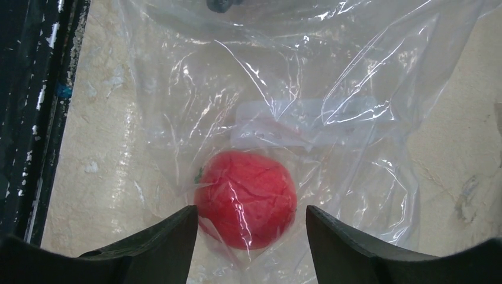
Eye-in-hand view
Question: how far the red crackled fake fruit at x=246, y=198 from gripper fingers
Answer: Distance is 0.7 cm.

